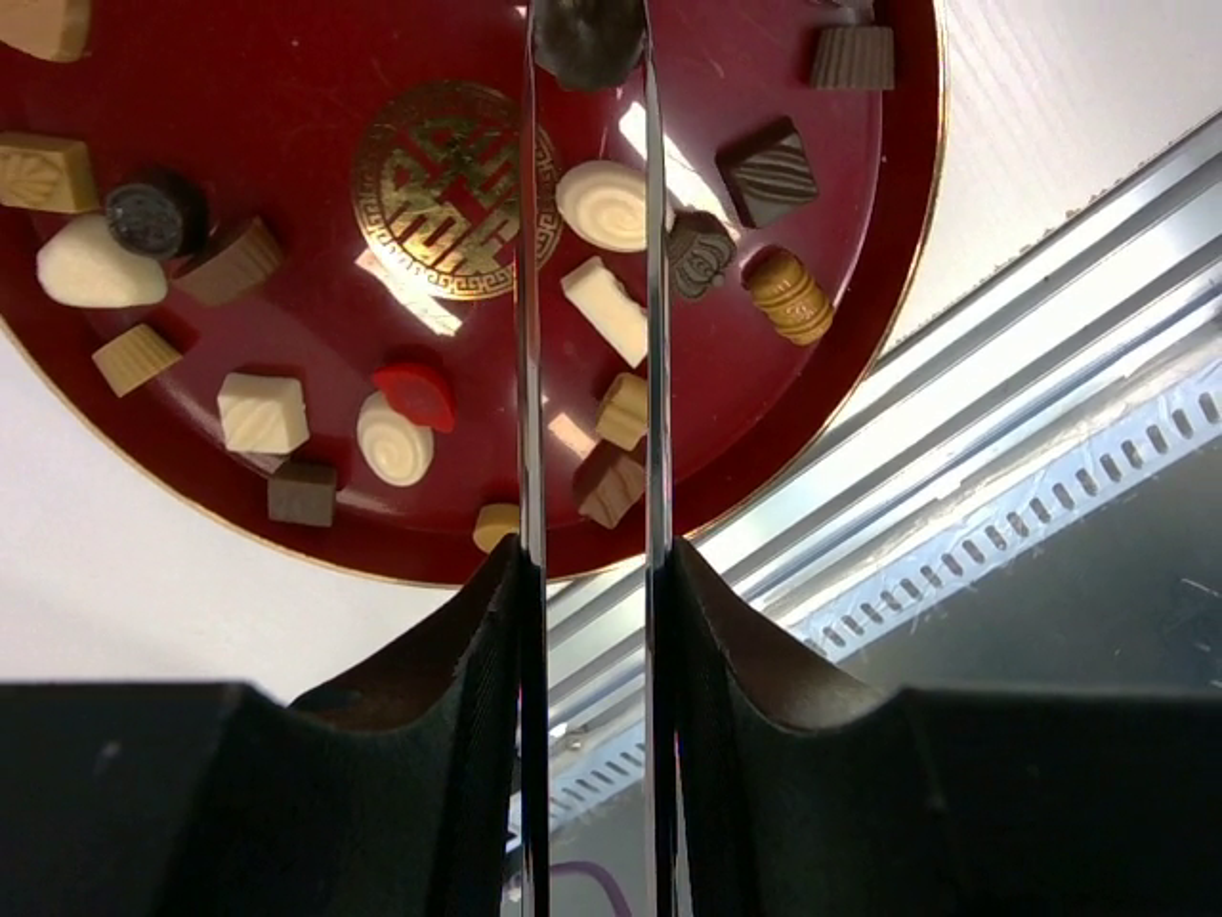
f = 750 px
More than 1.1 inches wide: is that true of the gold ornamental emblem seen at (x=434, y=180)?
Yep
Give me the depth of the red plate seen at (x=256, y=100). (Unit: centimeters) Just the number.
22.8
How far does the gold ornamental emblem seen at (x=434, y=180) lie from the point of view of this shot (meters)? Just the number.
0.243
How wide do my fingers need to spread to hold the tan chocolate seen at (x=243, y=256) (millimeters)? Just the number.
18
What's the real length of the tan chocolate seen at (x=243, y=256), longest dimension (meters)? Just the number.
0.032
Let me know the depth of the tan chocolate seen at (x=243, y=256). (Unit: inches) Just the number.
9.1
